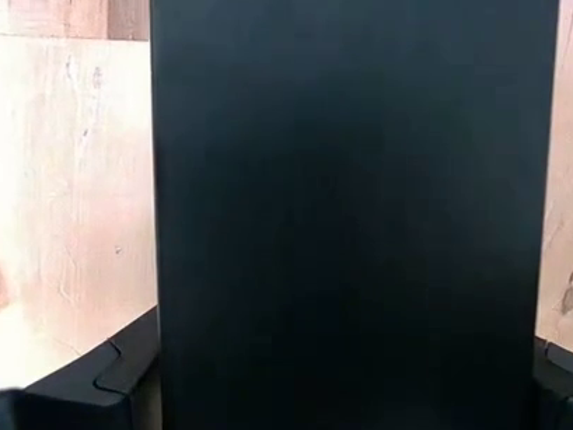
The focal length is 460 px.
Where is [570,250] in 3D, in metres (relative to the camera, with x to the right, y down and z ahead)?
(0.069, 0.009, 0.110)

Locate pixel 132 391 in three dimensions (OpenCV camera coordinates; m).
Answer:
(-0.021, 0.024, 0.059)

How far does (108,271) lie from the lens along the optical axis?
10.7 cm

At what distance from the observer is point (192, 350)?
63mm

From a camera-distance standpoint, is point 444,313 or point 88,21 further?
point 88,21

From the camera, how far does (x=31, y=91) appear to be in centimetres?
10.3

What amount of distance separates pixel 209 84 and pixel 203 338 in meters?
0.034

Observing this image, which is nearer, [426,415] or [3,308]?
[426,415]

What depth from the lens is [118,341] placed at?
0.074 meters

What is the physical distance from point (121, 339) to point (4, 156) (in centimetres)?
5.9

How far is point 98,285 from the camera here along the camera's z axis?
0.107 meters

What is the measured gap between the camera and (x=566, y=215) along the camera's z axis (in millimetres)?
109

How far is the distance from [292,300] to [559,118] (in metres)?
0.086

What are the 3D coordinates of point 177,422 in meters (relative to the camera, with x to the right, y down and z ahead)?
(-0.016, 0.030, 0.065)

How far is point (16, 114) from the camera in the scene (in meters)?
0.103

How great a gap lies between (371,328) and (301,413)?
0.052 ft

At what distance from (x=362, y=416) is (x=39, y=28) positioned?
0.342ft

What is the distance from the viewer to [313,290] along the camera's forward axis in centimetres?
6.0

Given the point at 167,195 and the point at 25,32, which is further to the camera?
the point at 25,32

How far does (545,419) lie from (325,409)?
0.030m

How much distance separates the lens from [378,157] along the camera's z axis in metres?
0.058
